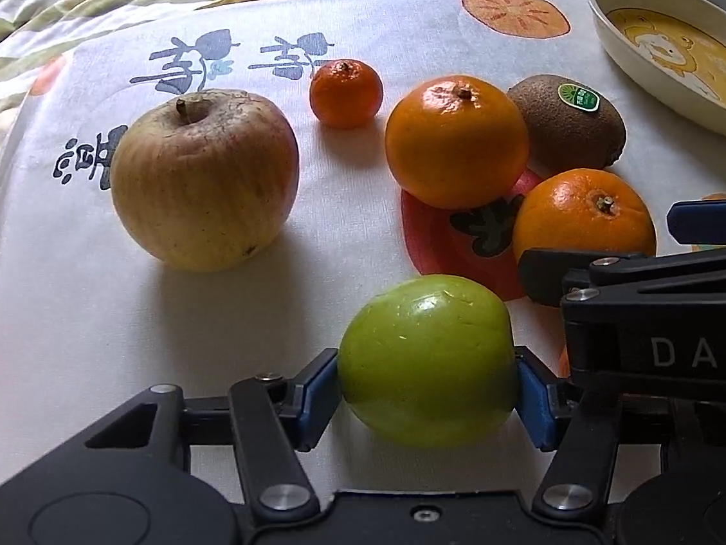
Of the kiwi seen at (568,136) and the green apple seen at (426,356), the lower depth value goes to the green apple.
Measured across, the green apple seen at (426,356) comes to 5 cm.
